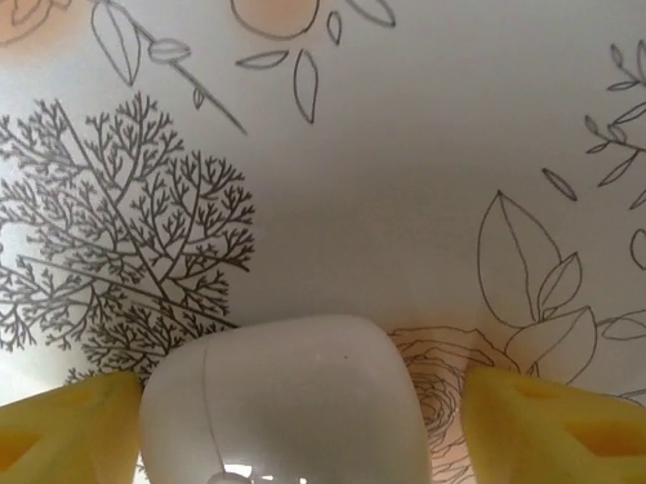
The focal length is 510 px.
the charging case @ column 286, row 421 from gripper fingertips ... 21 mm
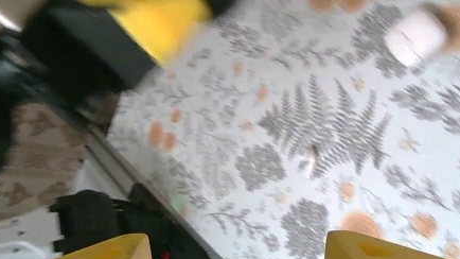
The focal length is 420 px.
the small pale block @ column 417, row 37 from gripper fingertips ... 303 mm
